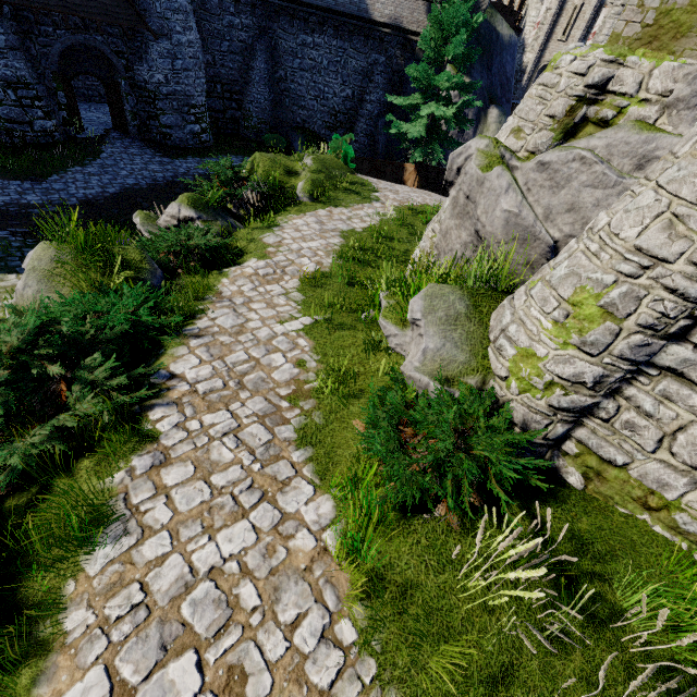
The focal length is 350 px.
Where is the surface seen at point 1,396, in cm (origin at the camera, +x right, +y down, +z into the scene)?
(-363, 51, 365)

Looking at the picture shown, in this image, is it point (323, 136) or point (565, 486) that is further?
point (323, 136)

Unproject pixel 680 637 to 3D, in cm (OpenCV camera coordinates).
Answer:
(310, 270, 325)

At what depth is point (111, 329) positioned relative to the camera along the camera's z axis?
17.4 ft

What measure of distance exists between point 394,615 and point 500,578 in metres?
1.15

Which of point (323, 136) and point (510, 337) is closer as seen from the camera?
point (510, 337)

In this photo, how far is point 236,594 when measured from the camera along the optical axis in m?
2.99

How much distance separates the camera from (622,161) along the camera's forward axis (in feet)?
17.6

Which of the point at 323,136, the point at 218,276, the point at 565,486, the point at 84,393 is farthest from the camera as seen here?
the point at 323,136

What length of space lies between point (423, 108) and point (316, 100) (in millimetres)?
10792

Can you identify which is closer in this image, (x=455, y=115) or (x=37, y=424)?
(x=37, y=424)

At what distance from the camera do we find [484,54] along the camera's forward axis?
72.8ft

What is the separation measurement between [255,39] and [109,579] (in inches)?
1196

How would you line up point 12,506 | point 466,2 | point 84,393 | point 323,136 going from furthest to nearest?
1. point 323,136
2. point 466,2
3. point 84,393
4. point 12,506

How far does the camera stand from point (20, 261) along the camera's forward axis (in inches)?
398

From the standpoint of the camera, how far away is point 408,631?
9.77 ft

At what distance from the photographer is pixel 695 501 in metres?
3.92

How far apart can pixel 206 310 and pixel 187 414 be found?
2.73 meters

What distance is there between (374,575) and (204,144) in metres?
26.3

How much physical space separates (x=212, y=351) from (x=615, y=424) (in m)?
5.69

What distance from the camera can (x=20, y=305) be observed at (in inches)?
253

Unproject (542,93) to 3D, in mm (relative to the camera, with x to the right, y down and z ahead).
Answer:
(3469, -4557, 6219)

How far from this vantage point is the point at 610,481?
4.39 meters
